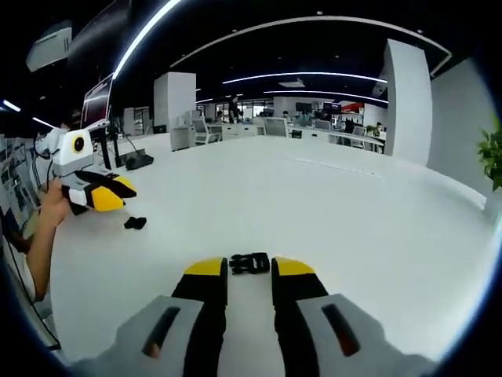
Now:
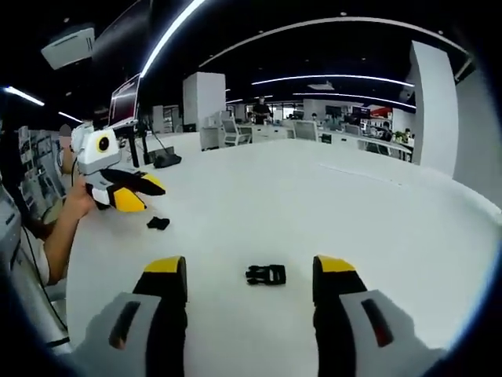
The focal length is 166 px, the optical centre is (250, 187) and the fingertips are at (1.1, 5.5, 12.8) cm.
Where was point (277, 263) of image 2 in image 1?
[259, 251]
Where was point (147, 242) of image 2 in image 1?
[125, 242]
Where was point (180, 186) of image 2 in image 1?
[152, 186]
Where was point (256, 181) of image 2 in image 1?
[229, 177]
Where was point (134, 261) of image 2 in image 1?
[116, 261]
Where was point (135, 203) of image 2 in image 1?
[113, 201]
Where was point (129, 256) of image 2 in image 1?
[109, 257]
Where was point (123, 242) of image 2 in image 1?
[102, 244]
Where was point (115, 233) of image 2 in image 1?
[93, 236]
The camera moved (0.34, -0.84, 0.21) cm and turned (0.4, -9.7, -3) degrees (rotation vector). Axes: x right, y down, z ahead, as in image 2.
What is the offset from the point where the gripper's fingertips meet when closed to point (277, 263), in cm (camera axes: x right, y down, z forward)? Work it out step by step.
In image 1: (259, 251)
Lens distortion: small
Without the rotation = (259, 251) rotated by (-0.4, 9.7, 3) degrees = (284, 255)
Parallax in y = 255 - 263 = -8 px, too small to triangulate
Estimated depth: about 14.5 cm
Right of the camera: about 2.6 cm
Down from the camera: about 7.2 cm
From the fingertips = (right, down, depth) - fingertips = (2.6, 7.2, 14.5) - (1.1, 5.5, 12.8) = (1.5, 1.7, 1.7) cm
Between the fingers? no
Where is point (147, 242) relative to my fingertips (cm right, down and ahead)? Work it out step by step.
In image 1: (125, 242)
Lens distortion: too large to triangulate
Estimated depth: about 16.5 cm
Right of the camera: about -12.5 cm
Down from the camera: about 6.6 cm
From the fingertips = (right, down, depth) - fingertips = (-12.5, 6.6, 16.5) - (1.1, 5.5, 12.8) = (-13.6, 1.1, 3.7) cm
Between the fingers? no
